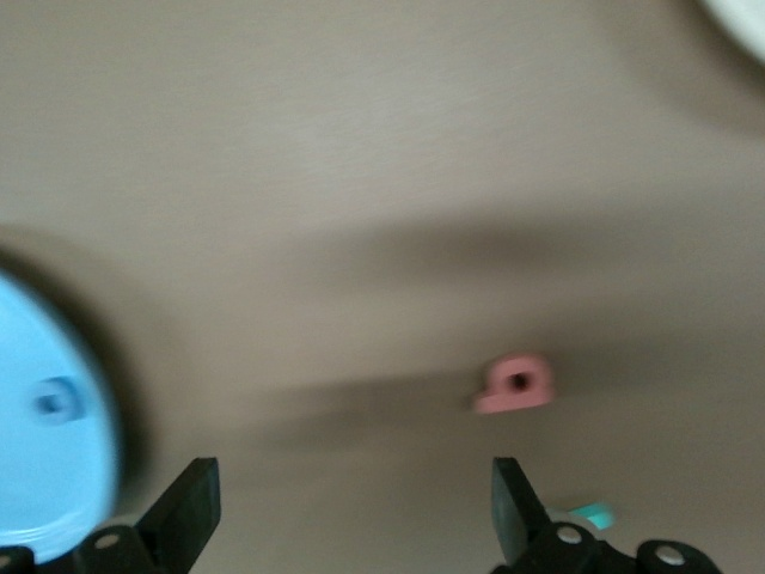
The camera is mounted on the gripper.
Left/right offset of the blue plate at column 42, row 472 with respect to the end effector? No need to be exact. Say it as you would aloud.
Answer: Left by one hundred seventy-eight millimetres
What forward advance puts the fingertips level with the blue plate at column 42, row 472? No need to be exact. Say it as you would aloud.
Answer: Eighty-four millimetres
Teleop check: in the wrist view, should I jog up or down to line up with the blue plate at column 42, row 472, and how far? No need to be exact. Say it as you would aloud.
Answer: Down by forty-four millimetres
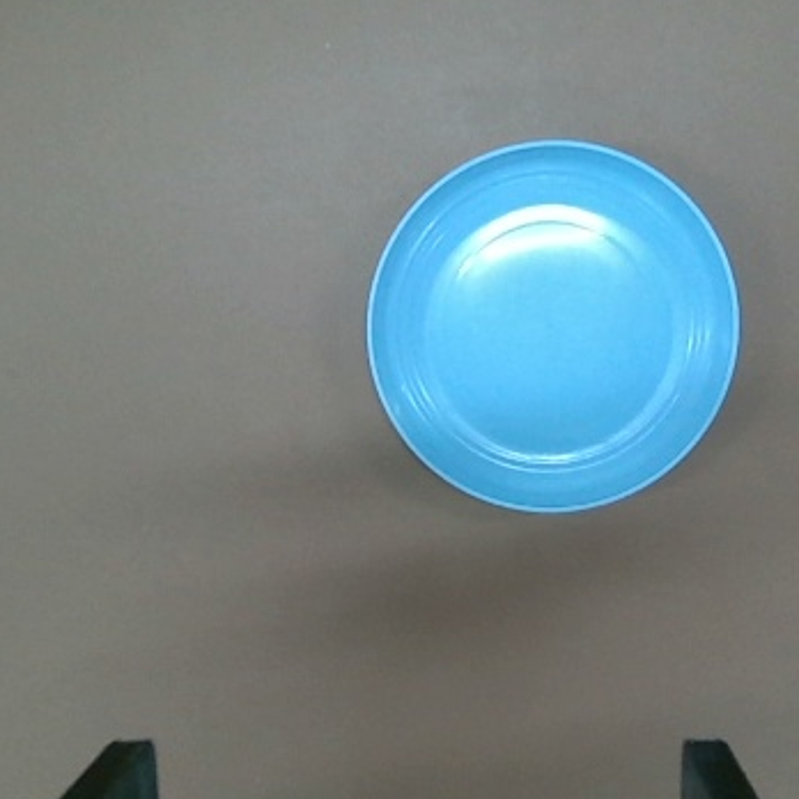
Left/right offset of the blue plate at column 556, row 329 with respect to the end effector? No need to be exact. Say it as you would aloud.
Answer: Right by fifty-three millimetres
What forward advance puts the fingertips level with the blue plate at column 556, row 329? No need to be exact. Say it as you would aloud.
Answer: Three hundred thirty-four millimetres
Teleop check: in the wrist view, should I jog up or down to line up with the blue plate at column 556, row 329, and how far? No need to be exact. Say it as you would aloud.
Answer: Up by eighty-five millimetres
